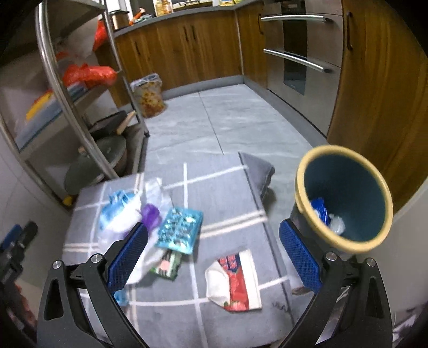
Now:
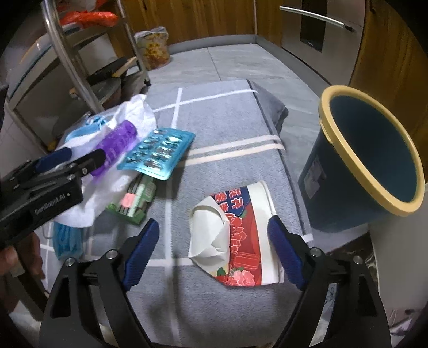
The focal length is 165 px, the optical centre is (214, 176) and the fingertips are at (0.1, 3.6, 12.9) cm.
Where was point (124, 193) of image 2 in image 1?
[161, 261]
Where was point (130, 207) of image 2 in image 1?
[167, 270]
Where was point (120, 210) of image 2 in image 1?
[159, 271]
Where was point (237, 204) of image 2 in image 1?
[233, 265]
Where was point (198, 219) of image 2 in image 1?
[210, 275]
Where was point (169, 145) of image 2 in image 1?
[187, 225]
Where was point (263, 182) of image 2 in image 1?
[249, 250]
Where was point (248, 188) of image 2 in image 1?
[240, 255]
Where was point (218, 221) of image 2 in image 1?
[222, 277]
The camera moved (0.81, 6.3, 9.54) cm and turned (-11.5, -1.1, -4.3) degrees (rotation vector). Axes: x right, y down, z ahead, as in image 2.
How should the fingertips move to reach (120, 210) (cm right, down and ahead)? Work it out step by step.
Match in image 1: (159, 271)
Lens distortion: noticeable, but triangulation still works here
Corrected for the turn = (159, 271) rotated by (11.5, 1.1, 4.3) degrees = (162, 227)
Shift in x = 162 − 120 = 42 px
Pixels from centre = 162 − 214 = -52 px
Depth = (focal length × move right − pixels from centre × move ahead) / shift = (165 × 0.81 − (-52) × 9.54) / 42 = (133.65 − (-496.08)) / 42 = 629.73 / 42 = 15.0 cm
Right of the camera ≈ -9.9 cm
Down from the camera ≈ 3.5 cm
Offset = (right, down, depth) − fingertips = (-9.9, 3.5, 15.0) − (0.1, 3.6, 12.9) = (-10.0, -0.1, 2.1) cm
Is that point where the fingertips would close? no
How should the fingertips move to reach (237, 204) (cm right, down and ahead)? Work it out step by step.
Match in image 1: (233, 265)
Lens distortion: too large to triangulate
Estimated depth ≈ 13.7 cm
Right of the camera = (x − centre x) × depth / focal length = (237 − 214) × 13.7 / 165 = 1.9 cm
Down from the camera = (y − centre y) × depth / focal length = (204 − 176) × 13.7 / 165 = 2.3 cm
Offset = (right, down, depth) − fingertips = (1.9, 2.3, 13.7) − (0.1, 3.6, 12.9) = (1.8, -1.3, 0.8) cm
Is that point where the fingertips would close? maybe
